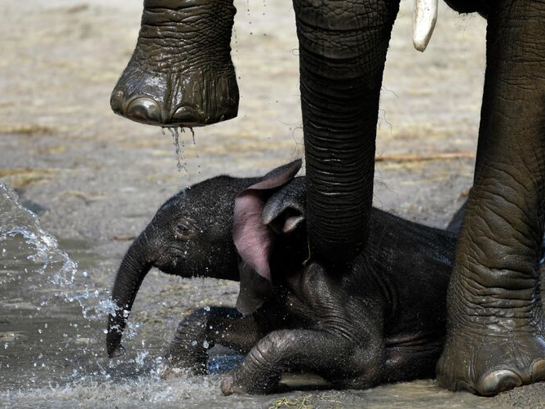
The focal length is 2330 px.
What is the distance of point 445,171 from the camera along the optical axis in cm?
1847

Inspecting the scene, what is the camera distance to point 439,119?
2249cm

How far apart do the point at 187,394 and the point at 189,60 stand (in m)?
1.28

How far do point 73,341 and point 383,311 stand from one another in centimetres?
183

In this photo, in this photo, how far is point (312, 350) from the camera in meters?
8.81

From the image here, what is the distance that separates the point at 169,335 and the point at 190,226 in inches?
44.9

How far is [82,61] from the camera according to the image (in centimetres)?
2767

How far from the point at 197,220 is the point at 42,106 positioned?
1484cm

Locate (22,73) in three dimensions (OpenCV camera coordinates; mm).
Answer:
(-2954, -1552, 27480)

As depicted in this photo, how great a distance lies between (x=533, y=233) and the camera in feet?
28.5

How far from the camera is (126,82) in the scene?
8538 mm

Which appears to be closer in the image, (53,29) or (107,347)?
(107,347)

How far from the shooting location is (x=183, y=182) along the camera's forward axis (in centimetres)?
1837

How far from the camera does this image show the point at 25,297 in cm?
1217

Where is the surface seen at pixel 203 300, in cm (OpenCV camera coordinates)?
(-36, 50, 1216)

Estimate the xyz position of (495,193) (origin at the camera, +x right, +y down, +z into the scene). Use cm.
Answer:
(83, -4, 862)

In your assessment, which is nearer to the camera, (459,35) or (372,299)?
(372,299)

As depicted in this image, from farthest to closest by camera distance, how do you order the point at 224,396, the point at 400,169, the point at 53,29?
the point at 53,29
the point at 400,169
the point at 224,396

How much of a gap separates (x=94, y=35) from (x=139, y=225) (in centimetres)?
1408

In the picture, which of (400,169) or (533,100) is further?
(400,169)

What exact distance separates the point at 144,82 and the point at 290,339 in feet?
3.75

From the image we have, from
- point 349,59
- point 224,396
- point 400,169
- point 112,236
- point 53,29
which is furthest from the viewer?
point 53,29

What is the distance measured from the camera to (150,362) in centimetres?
1006
